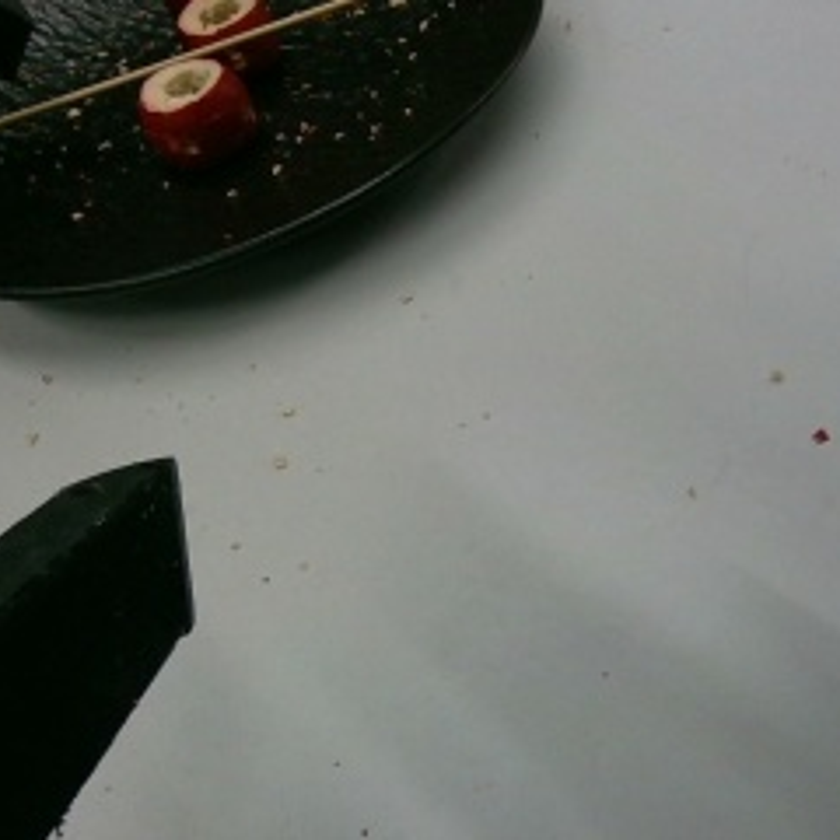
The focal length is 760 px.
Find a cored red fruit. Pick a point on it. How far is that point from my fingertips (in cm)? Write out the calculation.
Where the fingertips would meet: at (544, 477), depth ≈ 11.2 cm
Cored red fruit: at (201, 120), depth ≈ 20.0 cm
Ahead = object depth - fingertip depth = 20.0 - 11.2 = 8.8 cm
Right of the fingertips ≈ -8.4 cm
Down from the fingertips ≈ -8.8 cm
Straight-line distance = √(ahead² + right² + down²) = √(8.8² + (-8.4)² + (-8.8)²) = 15.0 cm
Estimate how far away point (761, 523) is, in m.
0.133
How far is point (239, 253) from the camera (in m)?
0.167
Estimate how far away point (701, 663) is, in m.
0.121
